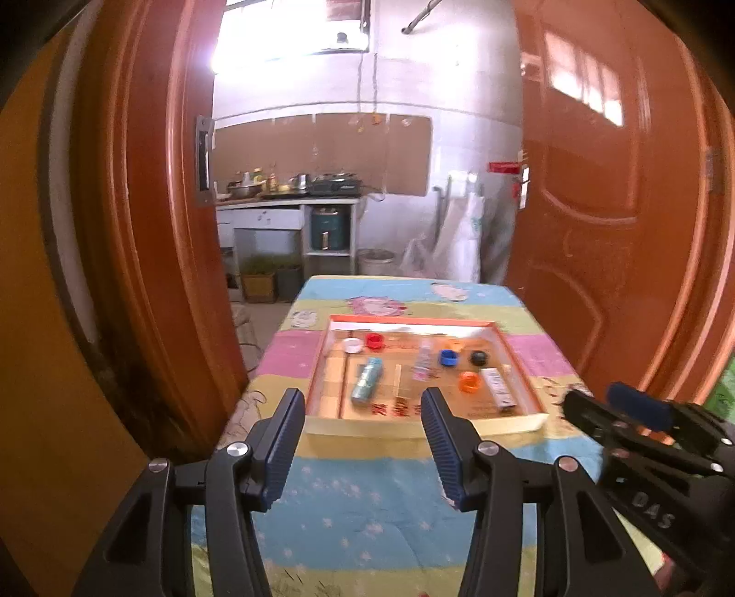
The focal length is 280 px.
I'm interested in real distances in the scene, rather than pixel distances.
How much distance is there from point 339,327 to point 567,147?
2.943 ft

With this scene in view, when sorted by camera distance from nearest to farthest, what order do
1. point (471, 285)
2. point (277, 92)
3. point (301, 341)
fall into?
point (301, 341) < point (471, 285) < point (277, 92)

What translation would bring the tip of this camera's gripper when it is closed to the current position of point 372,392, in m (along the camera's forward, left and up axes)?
(0.228, -0.010, -0.058)

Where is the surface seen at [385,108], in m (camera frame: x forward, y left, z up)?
(1.685, -0.153, 1.605)

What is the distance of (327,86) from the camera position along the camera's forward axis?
62.92 inches

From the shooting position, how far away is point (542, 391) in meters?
0.365

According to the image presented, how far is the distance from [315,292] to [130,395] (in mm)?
488

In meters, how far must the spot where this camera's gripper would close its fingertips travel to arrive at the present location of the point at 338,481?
0.180

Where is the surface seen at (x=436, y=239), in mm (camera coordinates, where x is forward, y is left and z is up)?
(2054, -549, 621)

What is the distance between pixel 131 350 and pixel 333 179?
167.5 cm

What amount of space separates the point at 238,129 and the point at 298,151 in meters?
0.601

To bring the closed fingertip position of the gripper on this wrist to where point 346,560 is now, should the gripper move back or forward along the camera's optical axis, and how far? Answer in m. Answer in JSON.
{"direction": "forward", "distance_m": 0.049}

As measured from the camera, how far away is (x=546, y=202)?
30.74 inches

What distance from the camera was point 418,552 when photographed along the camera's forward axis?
18.6 centimetres

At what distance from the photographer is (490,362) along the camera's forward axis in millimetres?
418

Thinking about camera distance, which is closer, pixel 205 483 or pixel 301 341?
pixel 205 483

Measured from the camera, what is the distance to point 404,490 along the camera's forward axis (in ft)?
0.804

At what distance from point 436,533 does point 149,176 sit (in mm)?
403

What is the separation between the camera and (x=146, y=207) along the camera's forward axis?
166mm

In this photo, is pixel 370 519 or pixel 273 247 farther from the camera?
pixel 273 247

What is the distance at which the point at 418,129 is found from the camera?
175.5 cm

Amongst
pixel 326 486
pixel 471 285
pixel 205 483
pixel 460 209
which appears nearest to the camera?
pixel 205 483

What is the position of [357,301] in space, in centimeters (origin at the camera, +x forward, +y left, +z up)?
(60.8, 1.7, 4.2)

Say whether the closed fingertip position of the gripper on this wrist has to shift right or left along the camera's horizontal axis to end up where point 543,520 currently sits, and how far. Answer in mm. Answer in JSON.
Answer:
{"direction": "right", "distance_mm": 54}

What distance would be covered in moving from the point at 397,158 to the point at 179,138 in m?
2.057

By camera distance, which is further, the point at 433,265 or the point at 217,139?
the point at 217,139

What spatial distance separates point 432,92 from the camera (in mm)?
1585
